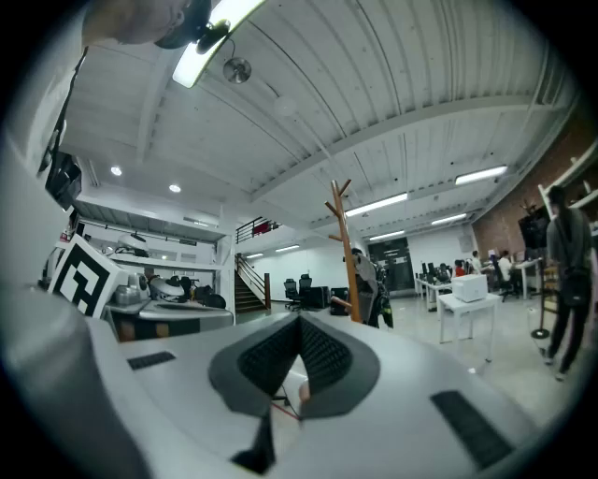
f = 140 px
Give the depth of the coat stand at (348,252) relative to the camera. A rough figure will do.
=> 2 feet.
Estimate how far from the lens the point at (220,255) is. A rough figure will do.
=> 6 feet.
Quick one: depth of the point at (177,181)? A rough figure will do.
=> 6 feet.
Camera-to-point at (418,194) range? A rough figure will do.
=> 8 feet.
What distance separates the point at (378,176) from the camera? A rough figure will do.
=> 7 feet.
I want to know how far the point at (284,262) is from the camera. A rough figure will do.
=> 18 feet.
